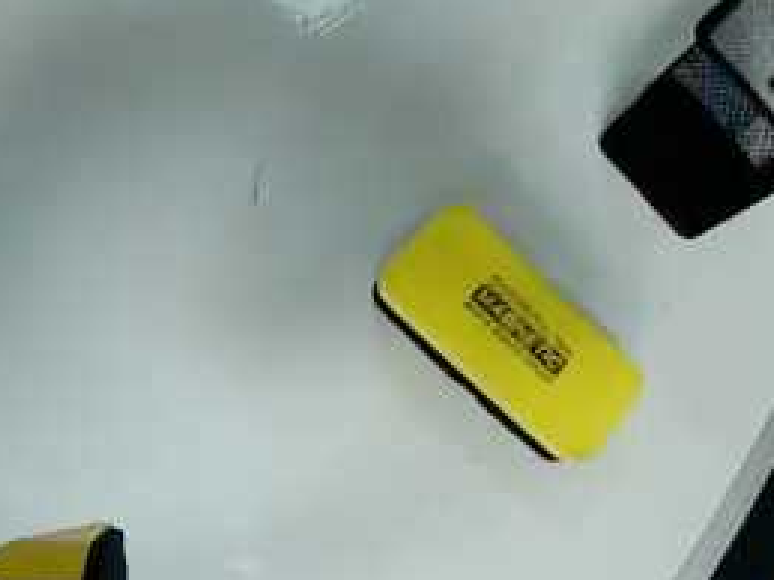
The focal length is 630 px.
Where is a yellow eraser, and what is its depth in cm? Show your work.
Location: (458, 291)
Endpoints: (410, 243), (610, 433)
Apparent span = sqrt((610 - 410)^2 + (433 - 243)^2) = 276 px
True span ≈ 10.9 cm
Depth = focal length * true span / apparent span = 630 * 10.9 / 276 = 24.9 cm
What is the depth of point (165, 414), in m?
0.22
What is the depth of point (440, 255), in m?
0.25
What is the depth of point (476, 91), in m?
0.30
